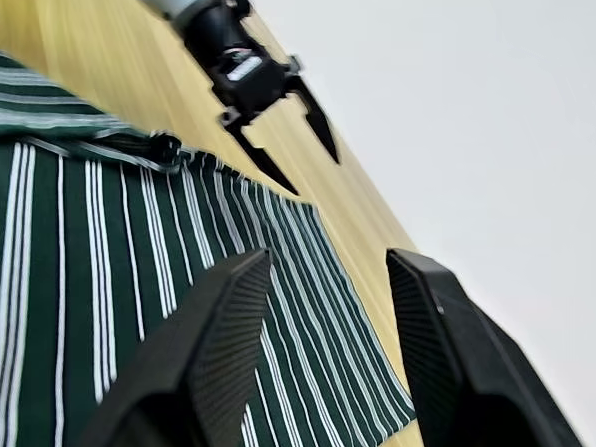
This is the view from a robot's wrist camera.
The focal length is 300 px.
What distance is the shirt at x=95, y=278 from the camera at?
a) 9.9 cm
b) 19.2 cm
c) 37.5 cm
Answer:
b)
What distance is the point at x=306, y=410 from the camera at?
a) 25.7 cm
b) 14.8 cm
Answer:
a)
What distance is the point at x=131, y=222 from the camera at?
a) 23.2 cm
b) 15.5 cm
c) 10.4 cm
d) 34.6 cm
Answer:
a)
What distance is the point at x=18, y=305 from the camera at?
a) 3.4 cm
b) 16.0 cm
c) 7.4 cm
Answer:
b)
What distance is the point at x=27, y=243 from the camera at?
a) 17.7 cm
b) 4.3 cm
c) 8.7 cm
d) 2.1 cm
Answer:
a)
